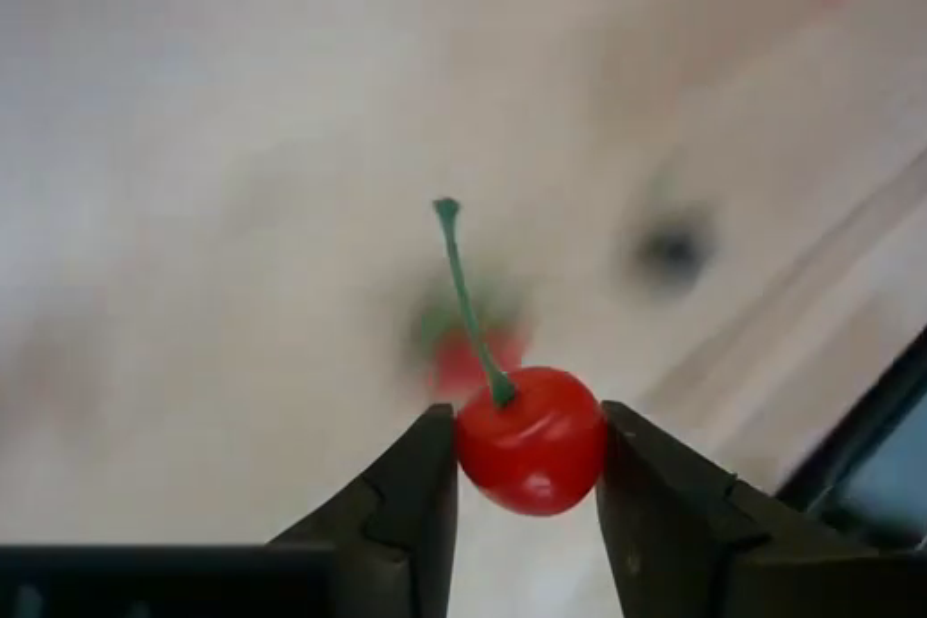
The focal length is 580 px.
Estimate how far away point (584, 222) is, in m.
0.21
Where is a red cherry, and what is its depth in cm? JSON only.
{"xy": [531, 440], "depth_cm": 8.7}
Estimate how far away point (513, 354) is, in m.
0.20
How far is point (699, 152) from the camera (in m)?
0.24
